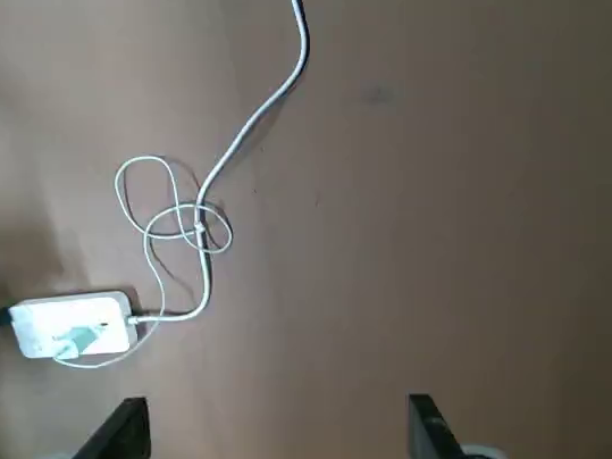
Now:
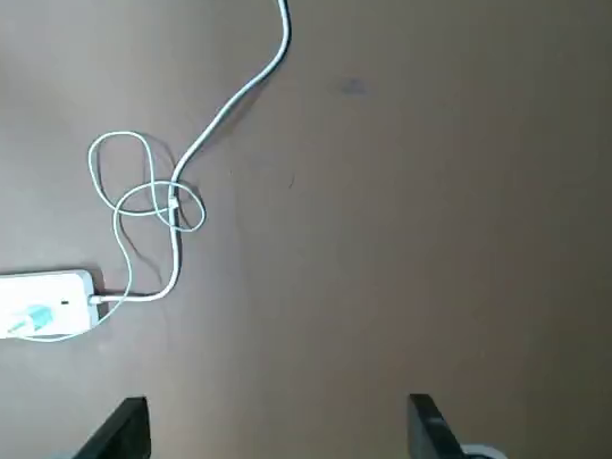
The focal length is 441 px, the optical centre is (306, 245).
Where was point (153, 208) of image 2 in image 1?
[180, 231]
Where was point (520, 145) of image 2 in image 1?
[564, 149]
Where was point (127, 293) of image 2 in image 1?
[162, 313]
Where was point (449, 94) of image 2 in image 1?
[482, 98]
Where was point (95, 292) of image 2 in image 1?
[133, 313]
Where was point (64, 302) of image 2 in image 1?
[103, 324]
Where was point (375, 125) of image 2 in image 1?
[402, 136]
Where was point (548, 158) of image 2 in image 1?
[597, 161]
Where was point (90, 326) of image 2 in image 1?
[129, 347]
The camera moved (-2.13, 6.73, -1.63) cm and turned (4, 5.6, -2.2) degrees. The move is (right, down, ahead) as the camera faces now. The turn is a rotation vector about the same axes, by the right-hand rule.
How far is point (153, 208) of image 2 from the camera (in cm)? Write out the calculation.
Same point in image 1: (180, 231)
Lens distortion: small
With the camera's turn undone = (180, 231) rotated by (-4, -5.6, 2.2) degrees = (132, 256)
Disparity in y = 256 - 208 = 48 px
Pixels from centre = 256 - 245 = 11 px
Depth = (focal length * move down - pixels from centre * move ahead) / disparity = (441 * 6.73 - 11 * (-1.63)) / 48 = (2967.93 - (-17.93)) / 48 = 2985.86 / 48 = 62.2 cm
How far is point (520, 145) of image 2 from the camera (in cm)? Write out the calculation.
Same point in image 1: (564, 149)
Lens distortion: small
With the camera's turn undone = (564, 149) rotated by (-4, -5.6, 2.2) degrees = (509, 193)
Disparity in y = 193 - 145 = 48 px
Pixels from centre = 193 - 245 = -52 px
Depth = (focal length * move down - pixels from centre * move ahead) / disparity = (441 * 6.73 - (-52) * (-1.63)) / 48 = (2967.93 - 84.76) / 48 = 2883.17 / 48 = 60.1 cm
